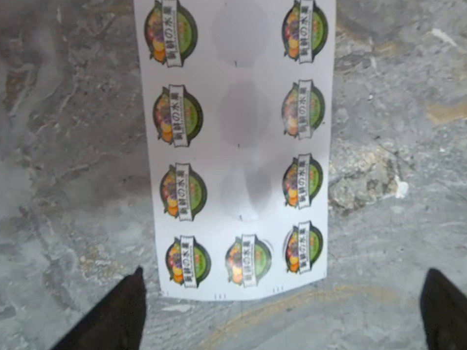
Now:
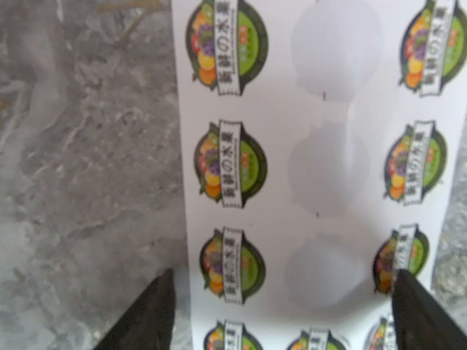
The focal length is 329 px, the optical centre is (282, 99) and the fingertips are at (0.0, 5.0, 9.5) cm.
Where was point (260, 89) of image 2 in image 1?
[194, 62]
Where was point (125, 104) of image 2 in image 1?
[103, 77]
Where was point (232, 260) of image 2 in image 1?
[183, 187]
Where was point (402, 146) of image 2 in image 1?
[292, 97]
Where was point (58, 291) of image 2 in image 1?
[53, 223]
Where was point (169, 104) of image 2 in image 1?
[134, 76]
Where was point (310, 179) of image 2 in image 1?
[232, 122]
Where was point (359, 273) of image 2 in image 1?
[273, 190]
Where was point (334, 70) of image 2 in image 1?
[241, 47]
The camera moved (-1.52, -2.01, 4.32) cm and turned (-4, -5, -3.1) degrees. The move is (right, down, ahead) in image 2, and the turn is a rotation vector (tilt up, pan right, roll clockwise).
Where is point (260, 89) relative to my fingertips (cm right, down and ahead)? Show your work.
In image 1: (194, 62)
Lens distortion: small
With the camera's turn undone = (194, 62) rotated by (4, 5, 3.1) degrees = (226, 36)
Parallax in y = 36 - 89 = -53 px
Pixels from centre = 36 - 99 = -63 px
Depth = (focal length * move down - pixels from centre * move ahead) / parallax = (329 * (-2.01) - (-63) * 4.32) / (-53) = (-661.29 - (-272.16)) / (-53) = -389.13 / (-53) = 7.3 cm
Right of the camera = (x - centre x) * depth / focal length = (260 - 282) * 7.3 / 329 = -0.5 cm
Down from the camera = (y - centre y) * depth / focal length = (89 - 99) * 7.3 / 329 = -0.2 cm
From the fingertips = (right, down, depth) - fingertips = (-0.5, -0.2, 7.3) - (0.0, 5.0, 9.5) = (-0.5, -5.2, -2.2) cm
Between the fingers? no
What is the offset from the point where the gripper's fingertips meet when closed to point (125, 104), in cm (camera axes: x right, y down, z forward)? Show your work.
In image 1: (103, 77)
Lens distortion: small
With the camera's turn undone = (103, 77) rotated by (4, 5, 3.1) degrees = (139, 47)
Parallax in y = 47 - 104 = -57 px
Pixels from centre = 47 - 99 = -52 px
Depth = (focal length * move down - pixels from centre * move ahead) / parallax = (329 * (-2.01) - (-52) * 4.32) / (-57) = (-661.29 - (-224.64)) / (-57) = -436.65 / (-57) = 7.7 cm
Right of the camera = (x - centre x) * depth / focal length = (125 - 282) * 7.7 / 329 = -3.7 cm
Down from the camera = (y - centre y) * depth / focal length = (104 - 99) * 7.7 / 329 = 0.1 cm
From the fingertips = (right, down, depth) - fingertips = (-3.7, 0.1, 7.7) - (0.0, 5.0, 9.5) = (-3.7, -4.9, -1.8) cm
Between the fingers? no
